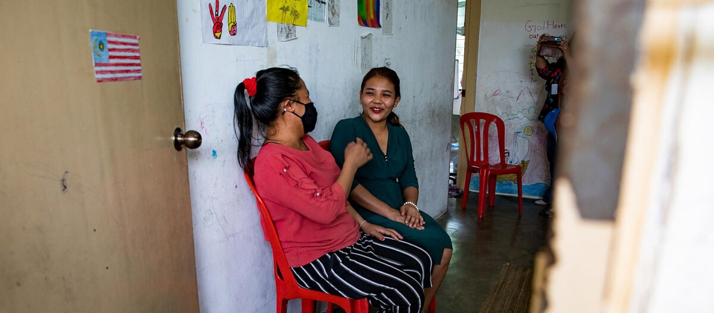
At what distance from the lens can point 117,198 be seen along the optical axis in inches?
46.5

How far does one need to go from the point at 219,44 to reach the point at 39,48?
2.33 ft

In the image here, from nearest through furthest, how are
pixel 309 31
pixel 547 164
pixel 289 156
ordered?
pixel 289 156, pixel 309 31, pixel 547 164

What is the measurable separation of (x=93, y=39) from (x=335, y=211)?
0.87 metres

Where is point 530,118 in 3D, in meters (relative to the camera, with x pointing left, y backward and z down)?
(-1.67, -4.58, -0.36)

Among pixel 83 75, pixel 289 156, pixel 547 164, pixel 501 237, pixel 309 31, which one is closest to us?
pixel 83 75

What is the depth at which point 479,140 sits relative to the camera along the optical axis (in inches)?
166

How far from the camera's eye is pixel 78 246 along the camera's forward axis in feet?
3.53

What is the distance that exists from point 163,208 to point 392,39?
186cm

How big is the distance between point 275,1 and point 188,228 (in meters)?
0.92

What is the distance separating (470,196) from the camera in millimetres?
4766

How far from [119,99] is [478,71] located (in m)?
4.04

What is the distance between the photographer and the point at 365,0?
8.12ft

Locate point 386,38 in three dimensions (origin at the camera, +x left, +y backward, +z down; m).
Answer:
(-0.17, -2.76, -0.68)

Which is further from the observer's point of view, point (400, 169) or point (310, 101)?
point (400, 169)

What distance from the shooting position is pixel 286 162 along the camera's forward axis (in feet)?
5.15

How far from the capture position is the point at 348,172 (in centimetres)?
171

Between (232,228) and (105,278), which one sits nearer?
(105,278)

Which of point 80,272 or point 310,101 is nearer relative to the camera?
point 80,272

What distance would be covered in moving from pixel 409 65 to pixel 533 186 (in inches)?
91.2

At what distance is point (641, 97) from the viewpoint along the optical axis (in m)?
0.22

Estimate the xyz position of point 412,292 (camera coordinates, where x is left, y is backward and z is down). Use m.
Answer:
(-0.19, -1.66, 0.47)

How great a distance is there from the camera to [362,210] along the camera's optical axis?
2.12 metres
